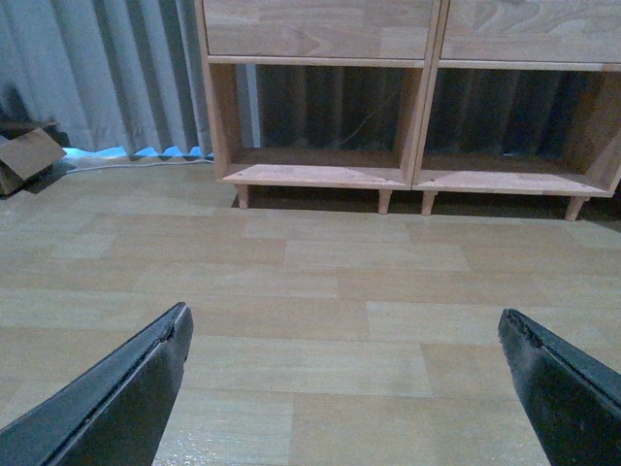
d(pixel <573, 33>, the wood-look floor at <320, 281>): 87.6 cm
range to the wood-look floor at <320, 281>: 96.1 cm
pixel <245, 229> observed depth: 116.0 cm
range to pixel <323, 415>: 66.0 cm
pixel <245, 229>–pixel <239, 327> distance: 39.8 cm
pixel <175, 365> z-depth: 9.0 cm
farther from viewpoint pixel <573, 33> vs pixel <600, 118>: pixel <600, 118>
distance from pixel <368, 231> to pixel <175, 365>: 109.1 cm
